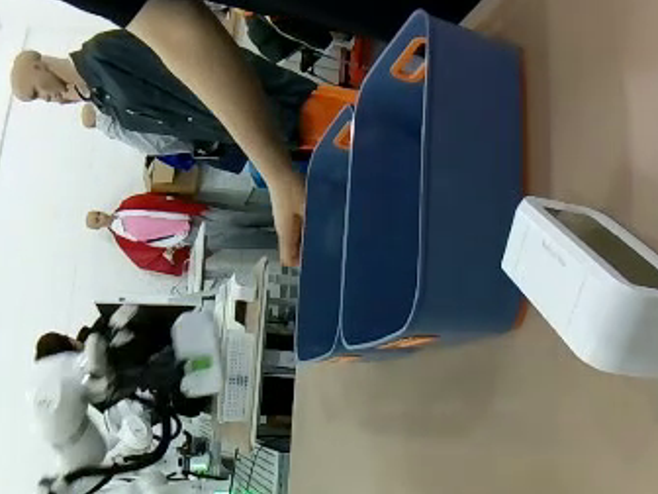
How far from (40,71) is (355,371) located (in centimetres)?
185.6

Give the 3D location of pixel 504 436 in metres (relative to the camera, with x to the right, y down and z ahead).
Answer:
(0.140, 0.148, 0.538)

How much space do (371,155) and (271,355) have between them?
187.6cm

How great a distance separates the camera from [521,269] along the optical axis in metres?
0.414

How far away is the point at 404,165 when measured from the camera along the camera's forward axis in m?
0.735

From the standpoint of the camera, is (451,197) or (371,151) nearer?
(451,197)

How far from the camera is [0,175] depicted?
4261 mm

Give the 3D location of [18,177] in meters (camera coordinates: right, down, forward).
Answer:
(-2.001, -0.493, 4.300)

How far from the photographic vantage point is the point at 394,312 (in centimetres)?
69.4

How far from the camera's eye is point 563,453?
456 mm

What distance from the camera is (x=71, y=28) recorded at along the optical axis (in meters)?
4.556

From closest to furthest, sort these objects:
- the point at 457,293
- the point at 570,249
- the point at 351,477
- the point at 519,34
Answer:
the point at 570,249, the point at 457,293, the point at 519,34, the point at 351,477

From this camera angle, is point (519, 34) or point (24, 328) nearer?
point (519, 34)

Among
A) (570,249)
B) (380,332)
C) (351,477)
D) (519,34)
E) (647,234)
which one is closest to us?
(570,249)

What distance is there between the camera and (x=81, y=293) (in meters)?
4.325

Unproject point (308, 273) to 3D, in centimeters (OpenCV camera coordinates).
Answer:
(-2.6, 3.3, 89.3)

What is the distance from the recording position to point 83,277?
4.346 metres

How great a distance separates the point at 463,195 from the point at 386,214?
0.634ft

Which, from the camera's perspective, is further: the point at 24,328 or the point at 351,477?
the point at 24,328

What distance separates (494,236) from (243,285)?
2.069 meters

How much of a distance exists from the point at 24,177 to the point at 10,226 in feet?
1.087

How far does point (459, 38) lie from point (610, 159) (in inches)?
6.82

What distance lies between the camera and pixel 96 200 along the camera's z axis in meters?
4.446
